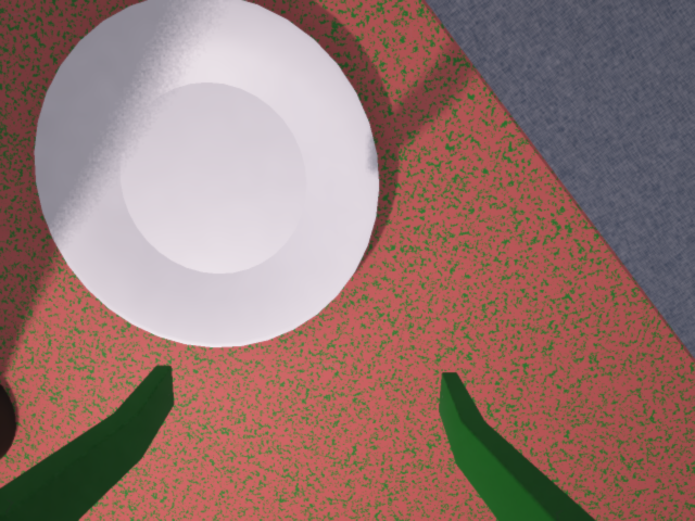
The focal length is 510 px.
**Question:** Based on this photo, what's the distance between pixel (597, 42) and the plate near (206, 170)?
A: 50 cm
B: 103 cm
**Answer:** B: 103 cm

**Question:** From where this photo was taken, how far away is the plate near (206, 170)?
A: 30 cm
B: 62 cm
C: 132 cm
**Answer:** A: 30 cm

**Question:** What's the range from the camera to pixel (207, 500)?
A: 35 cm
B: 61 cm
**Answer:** A: 35 cm

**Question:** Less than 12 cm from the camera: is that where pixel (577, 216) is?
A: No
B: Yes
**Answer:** A: No

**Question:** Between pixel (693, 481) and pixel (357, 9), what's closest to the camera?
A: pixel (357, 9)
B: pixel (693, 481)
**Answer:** A: pixel (357, 9)

